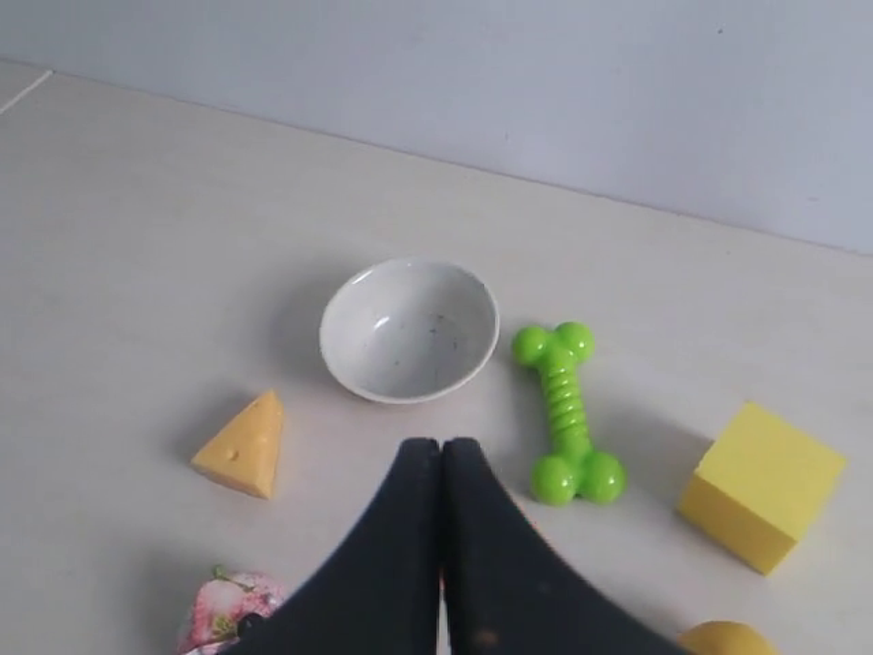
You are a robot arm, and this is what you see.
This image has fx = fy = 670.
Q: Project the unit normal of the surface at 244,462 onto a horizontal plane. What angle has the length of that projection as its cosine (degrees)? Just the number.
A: 83
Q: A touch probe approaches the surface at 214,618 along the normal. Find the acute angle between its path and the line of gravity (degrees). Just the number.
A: 16
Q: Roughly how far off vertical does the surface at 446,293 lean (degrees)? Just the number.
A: 24
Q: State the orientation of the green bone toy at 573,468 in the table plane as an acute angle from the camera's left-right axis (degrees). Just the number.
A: 88
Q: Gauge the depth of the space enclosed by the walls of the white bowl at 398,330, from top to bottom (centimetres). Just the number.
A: 4.6
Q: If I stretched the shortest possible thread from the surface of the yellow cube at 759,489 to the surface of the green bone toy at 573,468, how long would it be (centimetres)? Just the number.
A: 3.2
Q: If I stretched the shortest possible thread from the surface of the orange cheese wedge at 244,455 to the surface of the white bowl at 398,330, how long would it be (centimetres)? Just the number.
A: 4.1
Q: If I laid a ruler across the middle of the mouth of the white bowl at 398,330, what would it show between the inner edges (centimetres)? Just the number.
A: 11.5
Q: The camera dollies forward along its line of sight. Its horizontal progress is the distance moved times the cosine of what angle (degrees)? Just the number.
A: 54
